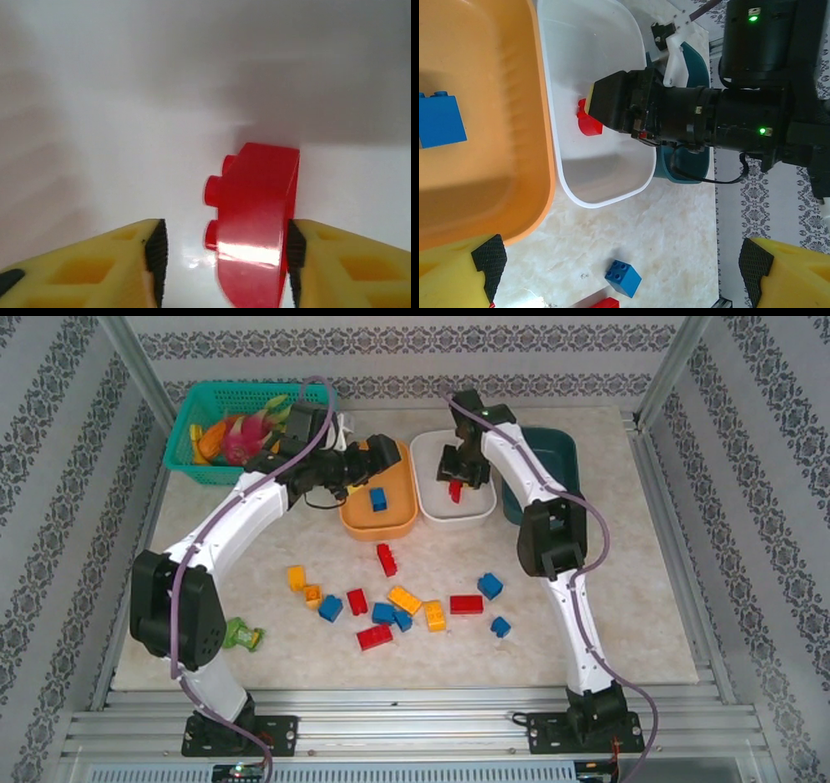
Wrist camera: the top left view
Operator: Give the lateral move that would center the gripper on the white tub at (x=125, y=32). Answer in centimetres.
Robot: My estimate is 3.6 cm to the left.
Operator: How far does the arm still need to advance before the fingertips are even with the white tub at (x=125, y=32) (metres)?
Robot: Estimated 0.048 m.
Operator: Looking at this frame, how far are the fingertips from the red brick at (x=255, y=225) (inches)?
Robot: It measures 0.4 in.
